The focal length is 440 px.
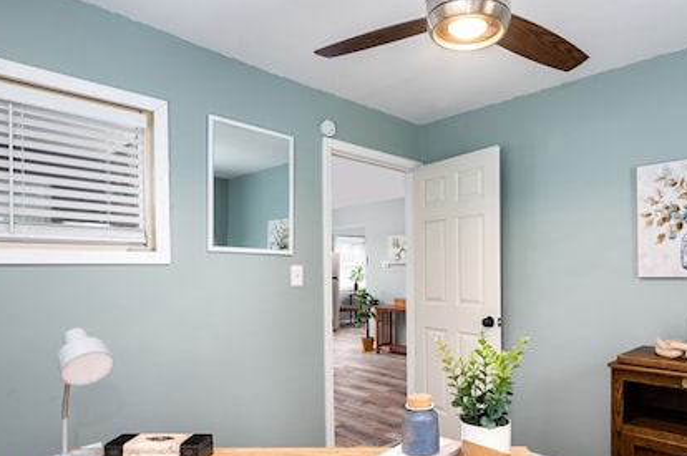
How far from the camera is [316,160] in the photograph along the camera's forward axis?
9.42 ft

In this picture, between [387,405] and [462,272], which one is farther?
[387,405]

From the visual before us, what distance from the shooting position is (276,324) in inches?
102

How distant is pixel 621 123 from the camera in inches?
94.1

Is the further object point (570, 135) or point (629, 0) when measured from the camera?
point (570, 135)

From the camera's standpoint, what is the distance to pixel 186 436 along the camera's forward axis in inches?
54.1

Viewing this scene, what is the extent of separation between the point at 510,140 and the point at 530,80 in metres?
0.42

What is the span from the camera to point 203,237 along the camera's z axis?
2.38 m

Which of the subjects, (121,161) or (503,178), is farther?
(503,178)

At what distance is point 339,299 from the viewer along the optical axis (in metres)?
8.86

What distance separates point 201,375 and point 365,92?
1.95 m

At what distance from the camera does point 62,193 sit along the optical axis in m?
2.10

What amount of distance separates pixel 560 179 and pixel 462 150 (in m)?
0.81

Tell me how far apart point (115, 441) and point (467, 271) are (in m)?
2.22

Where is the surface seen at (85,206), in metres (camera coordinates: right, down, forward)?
(-1.11, -0.08, 2.13)

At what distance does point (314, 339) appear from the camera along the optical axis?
8.95ft

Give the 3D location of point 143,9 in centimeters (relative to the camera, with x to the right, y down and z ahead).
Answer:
(-85, -95, 219)

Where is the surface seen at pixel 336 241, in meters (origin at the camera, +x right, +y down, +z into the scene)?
(-0.08, 0.30, 8.92)

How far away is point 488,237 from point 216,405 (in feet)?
6.20

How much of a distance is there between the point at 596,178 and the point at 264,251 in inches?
78.6

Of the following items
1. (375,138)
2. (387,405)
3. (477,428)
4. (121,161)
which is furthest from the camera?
(387,405)

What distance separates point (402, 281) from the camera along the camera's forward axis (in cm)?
697

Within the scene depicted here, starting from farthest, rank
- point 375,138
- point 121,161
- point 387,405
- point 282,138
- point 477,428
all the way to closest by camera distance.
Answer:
point 387,405
point 375,138
point 282,138
point 121,161
point 477,428
